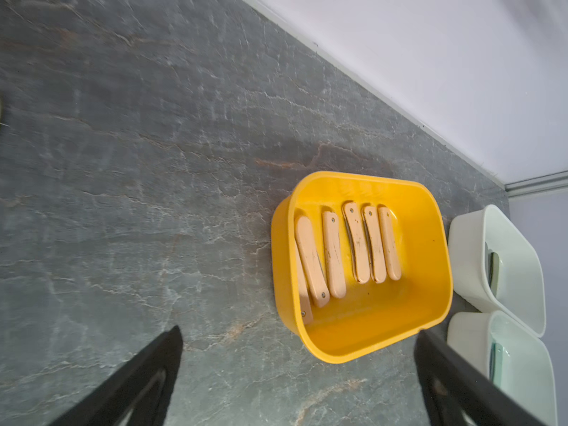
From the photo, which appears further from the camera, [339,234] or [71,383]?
[339,234]

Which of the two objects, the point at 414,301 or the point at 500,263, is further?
the point at 500,263

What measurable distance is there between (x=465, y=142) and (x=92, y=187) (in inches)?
26.56

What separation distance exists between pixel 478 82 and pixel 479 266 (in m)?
0.291

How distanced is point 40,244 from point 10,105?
0.334 feet

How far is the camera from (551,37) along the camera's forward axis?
12.71 inches

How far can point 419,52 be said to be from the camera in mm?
368

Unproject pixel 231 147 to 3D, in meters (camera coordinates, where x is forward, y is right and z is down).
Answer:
(0.266, -0.057, -0.068)

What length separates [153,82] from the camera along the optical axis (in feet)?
0.778

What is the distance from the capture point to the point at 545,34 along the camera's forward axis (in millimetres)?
322

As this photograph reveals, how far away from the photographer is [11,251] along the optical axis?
173 mm

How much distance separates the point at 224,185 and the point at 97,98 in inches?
5.04

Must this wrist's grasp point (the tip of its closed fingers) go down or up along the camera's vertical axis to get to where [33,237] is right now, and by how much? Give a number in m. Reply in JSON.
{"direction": "up", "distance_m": 0.032}

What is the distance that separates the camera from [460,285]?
40.0cm

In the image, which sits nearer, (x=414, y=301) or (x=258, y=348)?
(x=258, y=348)

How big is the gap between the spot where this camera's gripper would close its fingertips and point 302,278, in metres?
0.168

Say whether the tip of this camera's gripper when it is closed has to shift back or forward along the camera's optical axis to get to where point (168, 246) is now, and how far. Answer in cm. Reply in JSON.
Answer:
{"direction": "forward", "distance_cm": 12.5}

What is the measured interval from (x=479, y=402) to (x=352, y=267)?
0.848 feet

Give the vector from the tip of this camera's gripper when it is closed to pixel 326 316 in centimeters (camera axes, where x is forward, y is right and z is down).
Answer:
(18.6, 4.8, 6.5)

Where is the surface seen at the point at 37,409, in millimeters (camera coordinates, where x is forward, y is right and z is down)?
(167, -166, 124)

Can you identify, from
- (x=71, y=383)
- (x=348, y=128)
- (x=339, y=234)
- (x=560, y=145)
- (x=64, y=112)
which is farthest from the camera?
(x=560, y=145)

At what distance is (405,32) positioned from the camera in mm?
345

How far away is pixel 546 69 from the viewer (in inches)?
14.28

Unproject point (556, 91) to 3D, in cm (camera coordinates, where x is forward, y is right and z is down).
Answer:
(39.2, 46.4, -19.3)

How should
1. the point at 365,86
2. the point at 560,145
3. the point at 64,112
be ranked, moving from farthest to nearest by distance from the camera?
1. the point at 560,145
2. the point at 365,86
3. the point at 64,112

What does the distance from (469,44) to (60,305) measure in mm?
558

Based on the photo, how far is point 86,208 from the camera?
0.197 metres
